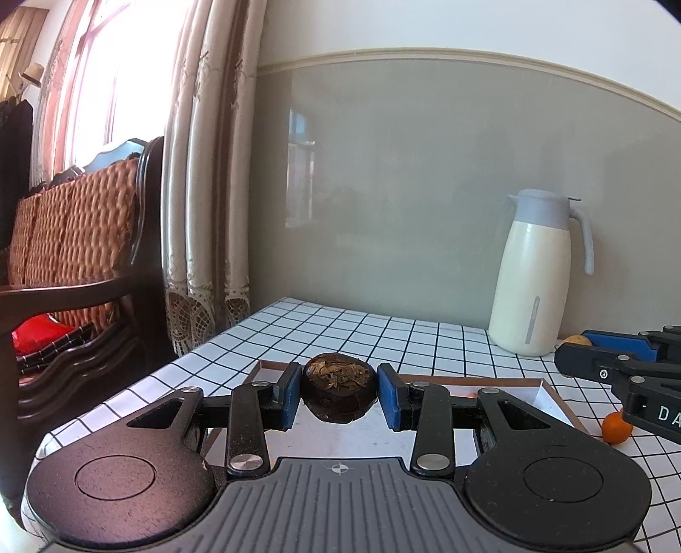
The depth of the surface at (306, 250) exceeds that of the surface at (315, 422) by 38 centimetres.
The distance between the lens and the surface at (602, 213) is 46 centimetres.
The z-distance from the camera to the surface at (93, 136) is 103 centimetres.
